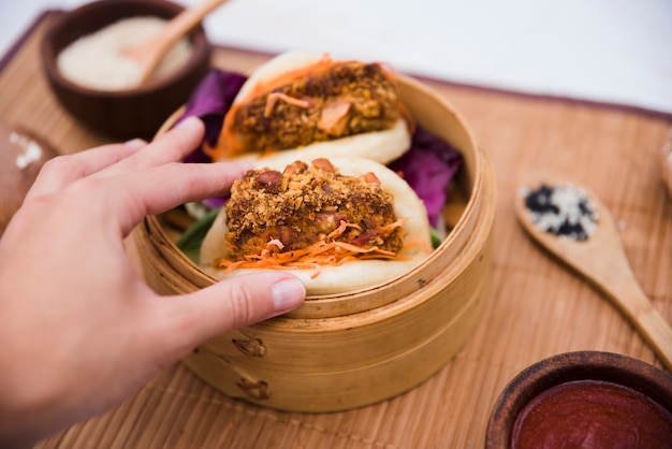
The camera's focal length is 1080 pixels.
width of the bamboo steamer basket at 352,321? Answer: The width across the bamboo steamer basket at 352,321 works out to 16.2 cm.
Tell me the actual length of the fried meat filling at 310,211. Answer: The longest side of the fried meat filling at 310,211 is approximately 7.4 cm.
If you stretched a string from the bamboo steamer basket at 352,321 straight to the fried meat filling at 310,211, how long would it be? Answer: Straight-line distance, the bamboo steamer basket at 352,321 to the fried meat filling at 310,211: 5.2 cm.
